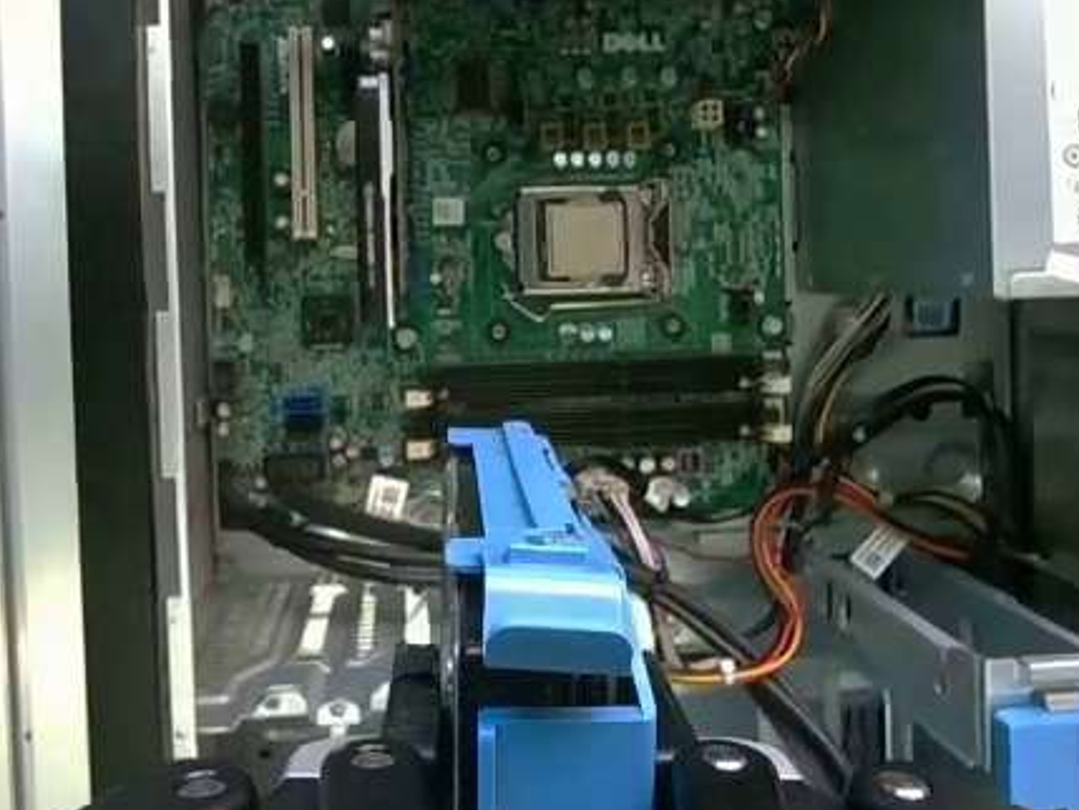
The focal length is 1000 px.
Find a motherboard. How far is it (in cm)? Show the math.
Location: (496, 205)
Edge pixels: (210, 217), (785, 217)
Size in pixels = 785 - 210 = 575 px
True size: about 24.4 cm
Depth = focal length * true size / size in pixels = 1000 * 24.4 / 575 = 42.4 cm
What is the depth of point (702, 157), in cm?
42.5
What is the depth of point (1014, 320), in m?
0.44
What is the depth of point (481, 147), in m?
0.42
